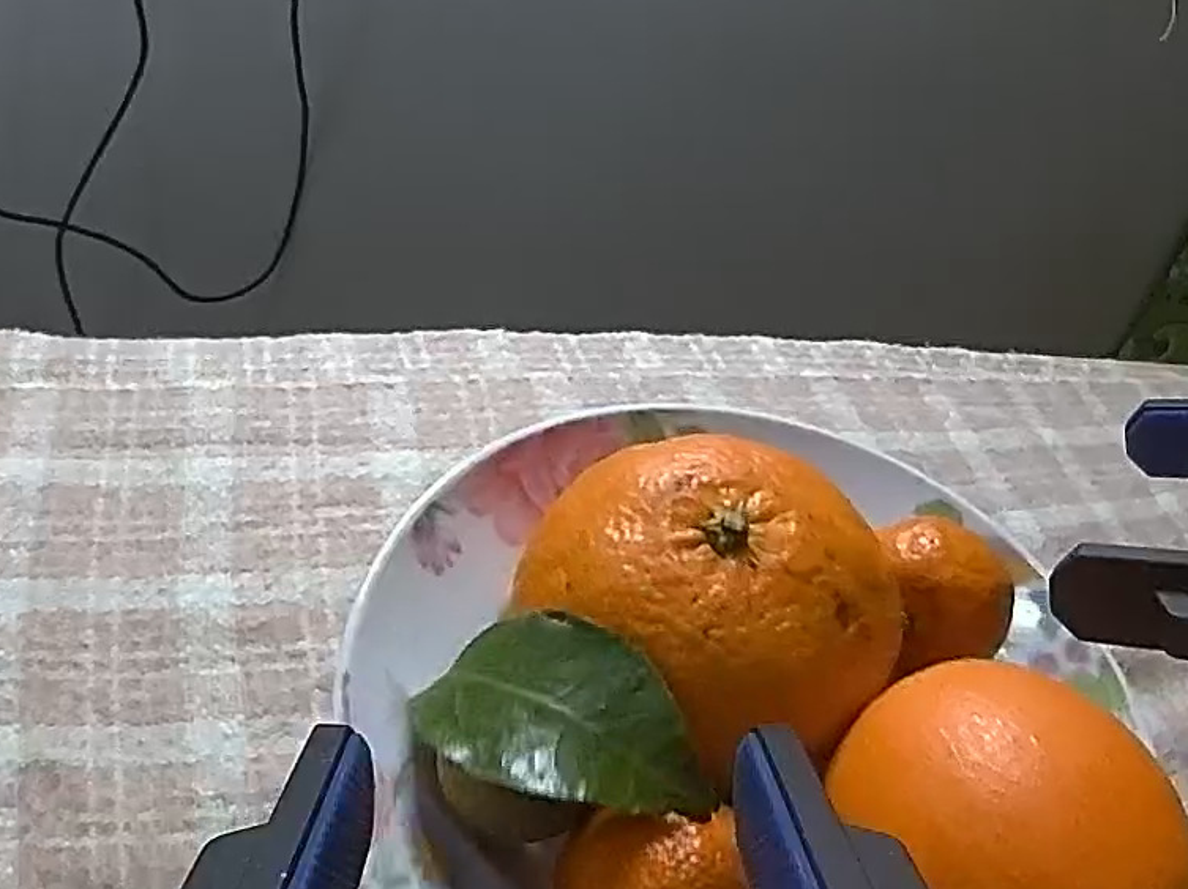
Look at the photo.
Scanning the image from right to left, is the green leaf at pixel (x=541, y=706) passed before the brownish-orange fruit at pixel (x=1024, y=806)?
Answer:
no
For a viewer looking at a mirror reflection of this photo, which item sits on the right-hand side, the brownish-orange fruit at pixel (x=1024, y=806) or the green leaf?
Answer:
the green leaf
